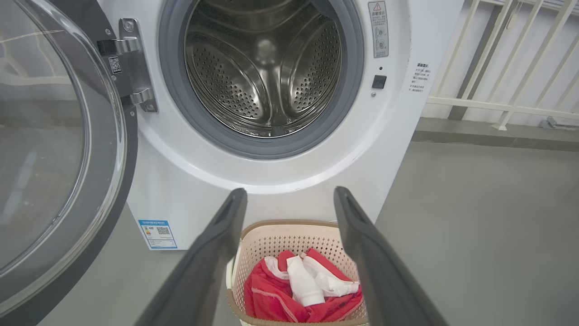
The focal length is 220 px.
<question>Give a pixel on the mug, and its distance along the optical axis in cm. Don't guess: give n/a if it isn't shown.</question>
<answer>n/a</answer>
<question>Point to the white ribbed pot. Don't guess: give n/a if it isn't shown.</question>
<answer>n/a</answer>
<question>how far away is the drum at (266, 76) from the camera in this shot
I need it in cm. Don't guess: give n/a if it isn't shown.</question>
<answer>79.1</answer>
